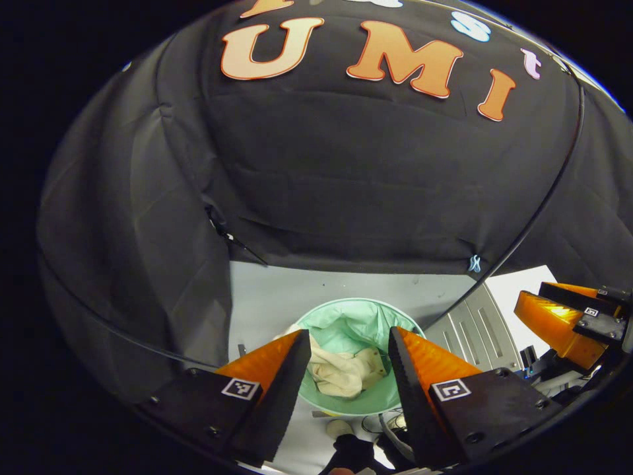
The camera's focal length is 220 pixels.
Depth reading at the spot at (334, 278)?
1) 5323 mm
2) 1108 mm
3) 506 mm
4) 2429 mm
2
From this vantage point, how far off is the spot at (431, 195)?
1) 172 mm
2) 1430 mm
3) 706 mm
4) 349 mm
3
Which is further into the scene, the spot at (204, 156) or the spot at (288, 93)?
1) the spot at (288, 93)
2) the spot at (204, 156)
2
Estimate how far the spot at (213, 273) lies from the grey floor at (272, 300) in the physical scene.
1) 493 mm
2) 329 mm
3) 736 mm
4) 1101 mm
2
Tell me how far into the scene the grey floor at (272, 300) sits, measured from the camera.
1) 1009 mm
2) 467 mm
1
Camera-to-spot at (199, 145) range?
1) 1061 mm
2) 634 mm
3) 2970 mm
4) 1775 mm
2
